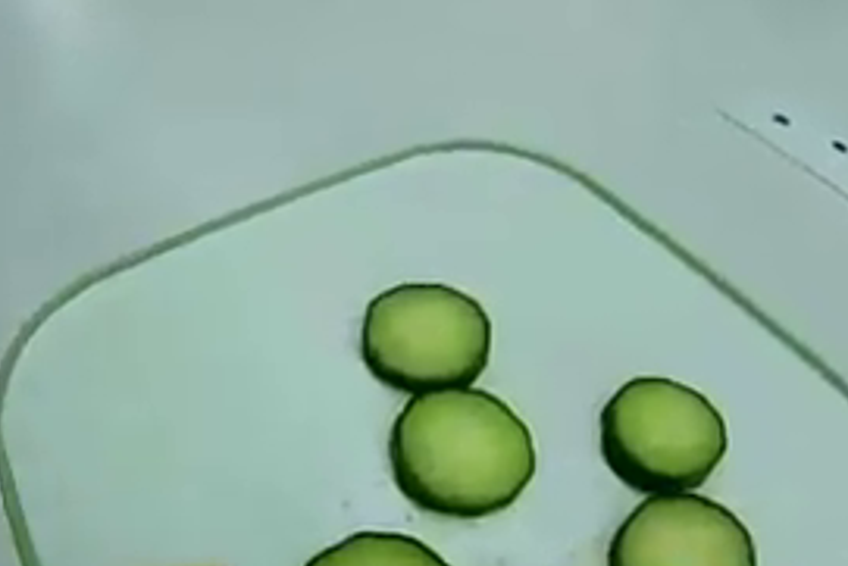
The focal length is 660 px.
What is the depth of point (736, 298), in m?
0.187
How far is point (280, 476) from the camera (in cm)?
14.2
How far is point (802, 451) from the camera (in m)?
0.146
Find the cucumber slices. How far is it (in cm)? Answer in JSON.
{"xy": [464, 448], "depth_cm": 14.3}
